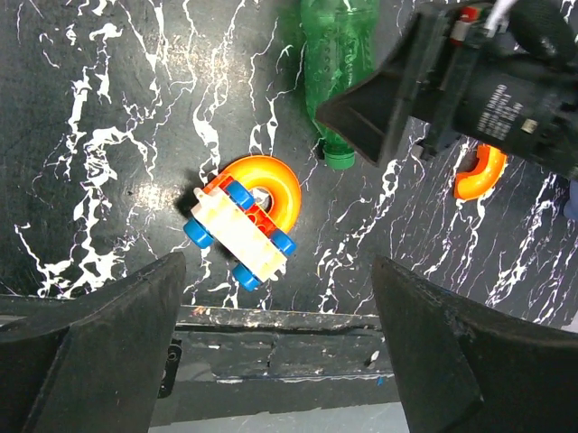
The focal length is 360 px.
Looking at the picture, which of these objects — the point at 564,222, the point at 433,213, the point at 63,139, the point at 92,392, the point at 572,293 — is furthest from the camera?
the point at 572,293

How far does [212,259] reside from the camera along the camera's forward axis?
0.356 metres

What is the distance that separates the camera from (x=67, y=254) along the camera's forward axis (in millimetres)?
302

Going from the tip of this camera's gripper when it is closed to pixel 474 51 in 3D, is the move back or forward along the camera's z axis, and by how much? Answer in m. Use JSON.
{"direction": "forward", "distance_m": 0.046}

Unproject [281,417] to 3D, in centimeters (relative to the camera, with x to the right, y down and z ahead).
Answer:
(-0.1, 26.3, 46.7)

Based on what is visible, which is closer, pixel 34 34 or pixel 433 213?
pixel 34 34

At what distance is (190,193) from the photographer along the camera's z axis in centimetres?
32.6

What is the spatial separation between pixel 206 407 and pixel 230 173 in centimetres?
28.4

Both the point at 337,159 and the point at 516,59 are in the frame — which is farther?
the point at 337,159

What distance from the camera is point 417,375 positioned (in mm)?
103

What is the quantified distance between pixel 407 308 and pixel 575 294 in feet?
2.529

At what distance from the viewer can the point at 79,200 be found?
0.293 metres

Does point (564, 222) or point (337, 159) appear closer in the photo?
point (337, 159)

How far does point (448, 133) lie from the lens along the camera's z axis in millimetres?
236

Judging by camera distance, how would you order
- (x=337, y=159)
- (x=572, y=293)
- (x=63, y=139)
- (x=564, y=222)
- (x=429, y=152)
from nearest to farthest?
(x=429, y=152)
(x=63, y=139)
(x=337, y=159)
(x=564, y=222)
(x=572, y=293)

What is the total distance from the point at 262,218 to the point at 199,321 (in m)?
0.137

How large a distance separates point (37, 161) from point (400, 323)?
28.9 centimetres

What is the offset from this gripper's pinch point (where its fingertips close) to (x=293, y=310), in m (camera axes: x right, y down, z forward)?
(0.014, 0.090, 0.268)

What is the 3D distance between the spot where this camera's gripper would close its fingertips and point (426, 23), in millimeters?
150

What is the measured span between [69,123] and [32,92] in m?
0.031

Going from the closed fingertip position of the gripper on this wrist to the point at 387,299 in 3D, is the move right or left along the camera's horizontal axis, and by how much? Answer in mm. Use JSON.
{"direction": "right", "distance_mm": 41}

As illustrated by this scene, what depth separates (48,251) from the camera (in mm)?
296

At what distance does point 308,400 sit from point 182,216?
1.036ft

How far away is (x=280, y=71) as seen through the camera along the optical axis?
1.057 feet

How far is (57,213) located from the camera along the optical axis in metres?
0.289

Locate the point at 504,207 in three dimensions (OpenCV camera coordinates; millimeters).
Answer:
(320, -16, 504)

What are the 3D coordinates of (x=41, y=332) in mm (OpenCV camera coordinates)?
(-44, 21, 63)
